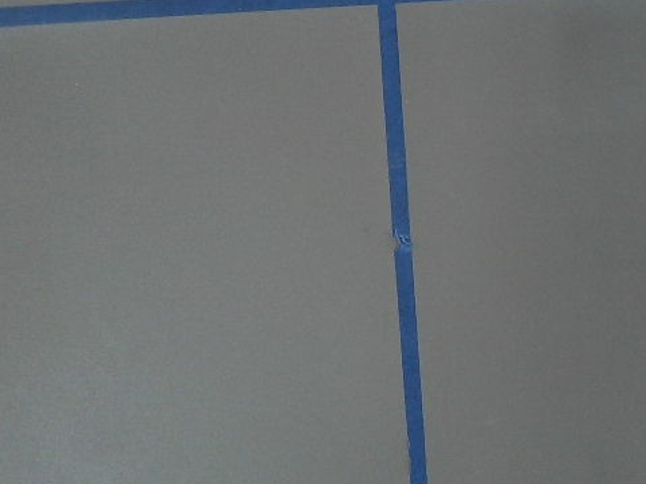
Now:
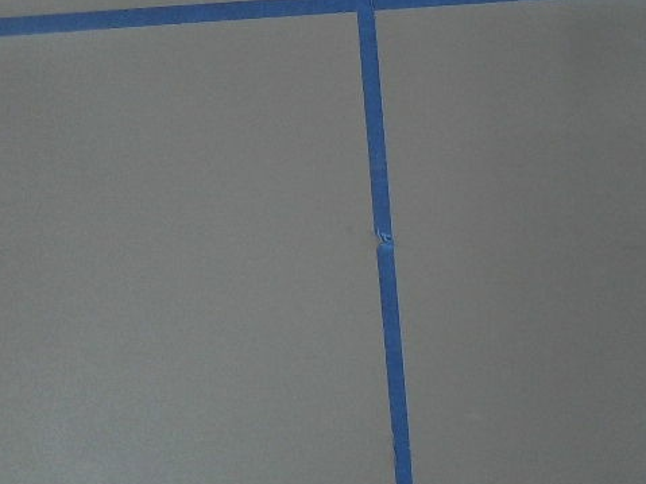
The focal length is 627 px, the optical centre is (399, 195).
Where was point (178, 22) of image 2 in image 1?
[192, 13]
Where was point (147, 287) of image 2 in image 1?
[158, 288]
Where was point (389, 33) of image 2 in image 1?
[410, 26]
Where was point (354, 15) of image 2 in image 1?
[374, 8]
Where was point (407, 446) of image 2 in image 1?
[423, 451]
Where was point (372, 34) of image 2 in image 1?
[393, 28]
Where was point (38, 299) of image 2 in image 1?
[45, 299]
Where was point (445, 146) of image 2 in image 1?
[467, 145]
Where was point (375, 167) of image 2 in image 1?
[394, 166]
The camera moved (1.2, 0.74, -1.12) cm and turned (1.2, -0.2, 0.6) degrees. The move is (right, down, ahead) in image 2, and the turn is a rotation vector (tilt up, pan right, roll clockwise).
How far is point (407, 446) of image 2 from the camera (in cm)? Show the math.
Same point in image 1: (423, 451)
Lens distortion: small
Without the rotation = (423, 451) rotated by (-1.2, 0.2, -0.6) degrees = (428, 466)
Parallax in x = 428 - 407 = 21 px
Pixels from centre = 428 - 399 = 29 px
Depth = (focal length * move right - pixels from centre * move ahead) / parallax = (627 * 1.2 - 29 * (-1.12)) / 21 = (752.4 - (-32.48)) / 21 = 784.88 / 21 = 37.4 cm
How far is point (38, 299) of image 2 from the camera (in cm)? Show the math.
Same point in image 1: (45, 299)
Lens distortion: small
Without the rotation = (45, 299) rotated by (-1.2, 0.2, -0.6) degrees = (48, 316)
Parallax in y = 316 - 299 = 17 px
Pixels from centre = 316 - 195 = 121 px
Depth = (focal length * move down - pixels from centre * move ahead) / parallax = (627 * 0.74 - 121 * (-1.12)) / 17 = (463.98 - (-135.52)) / 17 = 599.5 / 17 = 35.3 cm
